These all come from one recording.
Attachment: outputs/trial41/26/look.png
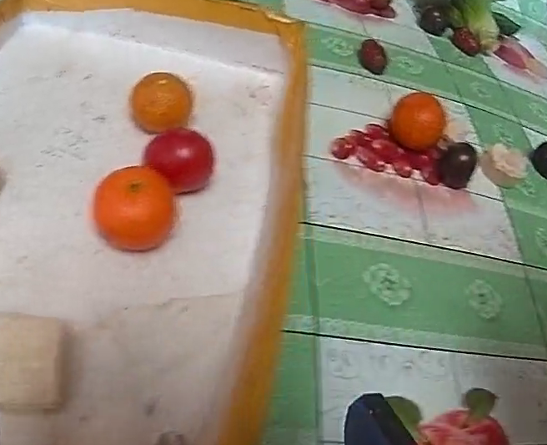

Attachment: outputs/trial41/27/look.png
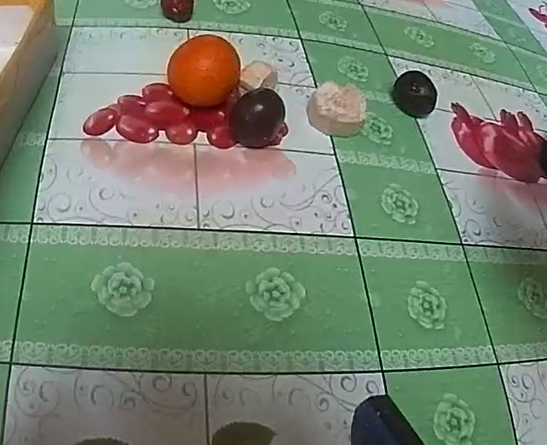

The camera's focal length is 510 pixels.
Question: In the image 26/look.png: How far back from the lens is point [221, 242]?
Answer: 22.3 cm

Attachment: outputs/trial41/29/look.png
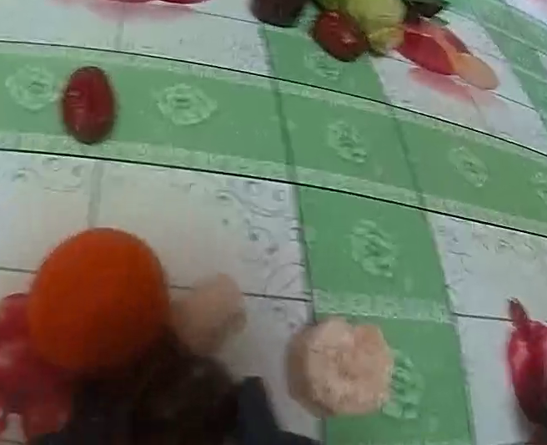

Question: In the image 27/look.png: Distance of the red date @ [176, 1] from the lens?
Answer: 27.7 cm

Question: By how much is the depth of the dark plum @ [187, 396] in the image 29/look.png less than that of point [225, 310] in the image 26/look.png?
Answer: 9.3 cm

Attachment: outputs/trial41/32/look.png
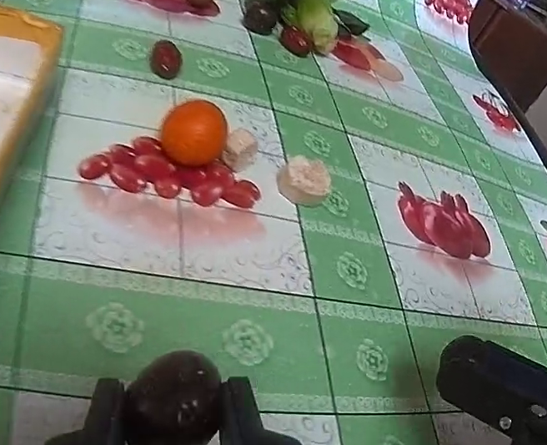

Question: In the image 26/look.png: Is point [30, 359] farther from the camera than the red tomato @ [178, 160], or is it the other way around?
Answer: the red tomato @ [178, 160]

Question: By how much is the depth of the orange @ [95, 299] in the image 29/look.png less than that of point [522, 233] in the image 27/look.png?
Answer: 14.7 cm

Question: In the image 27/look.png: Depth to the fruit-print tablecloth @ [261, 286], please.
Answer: 19.6 cm

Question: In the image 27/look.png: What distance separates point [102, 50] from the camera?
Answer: 25.6 cm

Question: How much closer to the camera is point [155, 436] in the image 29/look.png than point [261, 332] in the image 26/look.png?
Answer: 4.4 cm

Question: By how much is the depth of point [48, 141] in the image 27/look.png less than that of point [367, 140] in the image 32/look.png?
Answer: 15.6 cm

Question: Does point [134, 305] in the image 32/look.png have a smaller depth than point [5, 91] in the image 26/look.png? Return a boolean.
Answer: true

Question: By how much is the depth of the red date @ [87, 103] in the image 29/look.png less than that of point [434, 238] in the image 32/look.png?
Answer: 17.0 cm

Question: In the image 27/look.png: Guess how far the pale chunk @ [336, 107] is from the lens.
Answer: 24.5 cm

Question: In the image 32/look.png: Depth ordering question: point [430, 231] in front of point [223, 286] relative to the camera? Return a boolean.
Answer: false

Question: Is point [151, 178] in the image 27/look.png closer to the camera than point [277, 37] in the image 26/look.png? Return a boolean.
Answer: true

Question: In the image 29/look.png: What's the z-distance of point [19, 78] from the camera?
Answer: 17.4 cm

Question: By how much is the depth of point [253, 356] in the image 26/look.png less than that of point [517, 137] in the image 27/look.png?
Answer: 15.5 cm

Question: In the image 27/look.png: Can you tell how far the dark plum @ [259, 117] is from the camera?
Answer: 22.4 cm

